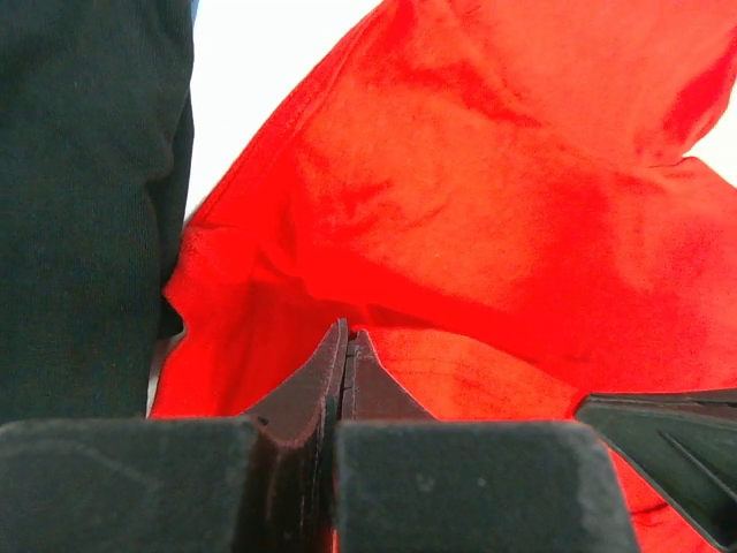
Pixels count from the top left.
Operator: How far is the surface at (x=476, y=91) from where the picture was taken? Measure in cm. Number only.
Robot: 21.7
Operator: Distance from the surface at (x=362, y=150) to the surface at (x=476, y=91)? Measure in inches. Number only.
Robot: 2.5
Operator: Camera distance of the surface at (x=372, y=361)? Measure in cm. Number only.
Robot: 11.2
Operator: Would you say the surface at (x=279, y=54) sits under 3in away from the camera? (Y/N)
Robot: N
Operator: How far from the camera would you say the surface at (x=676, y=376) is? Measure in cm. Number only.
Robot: 33.2
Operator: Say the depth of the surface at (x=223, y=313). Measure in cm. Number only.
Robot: 18.4
